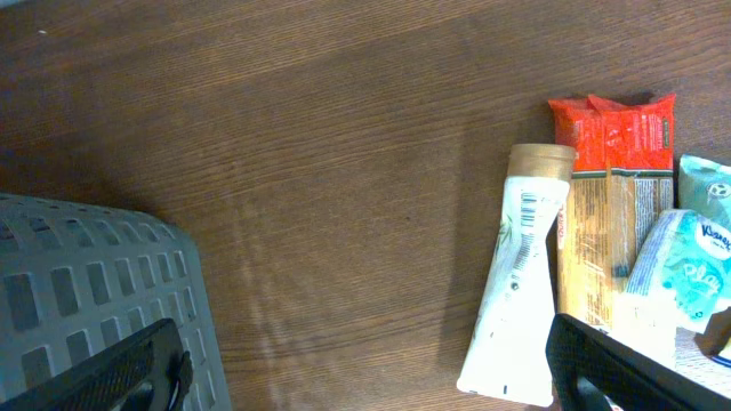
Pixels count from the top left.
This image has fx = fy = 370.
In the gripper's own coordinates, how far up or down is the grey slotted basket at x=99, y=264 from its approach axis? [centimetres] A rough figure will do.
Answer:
You'd move 6cm down.
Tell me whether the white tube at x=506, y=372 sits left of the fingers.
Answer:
no
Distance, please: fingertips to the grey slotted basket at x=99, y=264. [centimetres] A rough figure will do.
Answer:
It measures 20cm.
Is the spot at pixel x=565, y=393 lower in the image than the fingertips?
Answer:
Yes.
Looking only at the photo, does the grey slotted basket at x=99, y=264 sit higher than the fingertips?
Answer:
Yes.
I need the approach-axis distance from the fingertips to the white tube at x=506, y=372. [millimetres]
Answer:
Looks like 145mm.
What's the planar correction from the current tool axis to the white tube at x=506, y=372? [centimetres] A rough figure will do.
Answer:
Move 12cm right and 19cm down.
